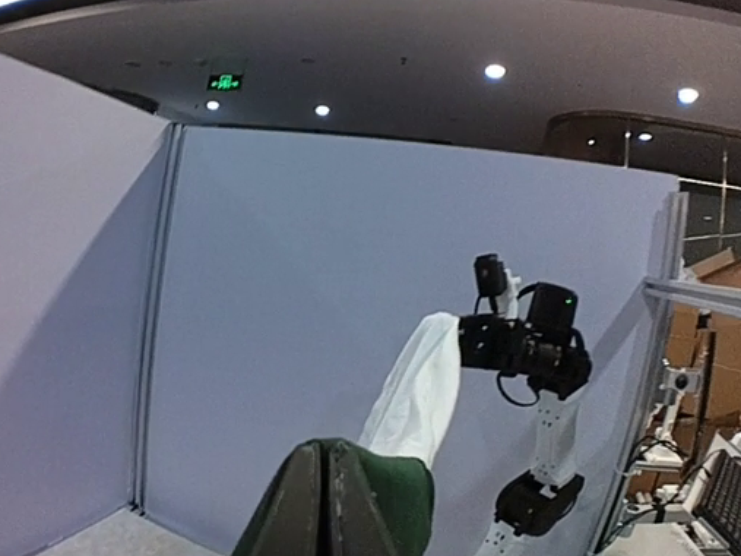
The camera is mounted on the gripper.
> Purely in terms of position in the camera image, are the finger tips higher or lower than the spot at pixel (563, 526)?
higher
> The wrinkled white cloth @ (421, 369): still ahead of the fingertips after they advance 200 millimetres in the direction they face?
yes
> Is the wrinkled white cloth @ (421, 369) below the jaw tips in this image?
no
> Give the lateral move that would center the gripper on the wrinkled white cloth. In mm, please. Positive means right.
100
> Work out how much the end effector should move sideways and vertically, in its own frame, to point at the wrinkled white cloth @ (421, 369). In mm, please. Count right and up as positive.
100, -266
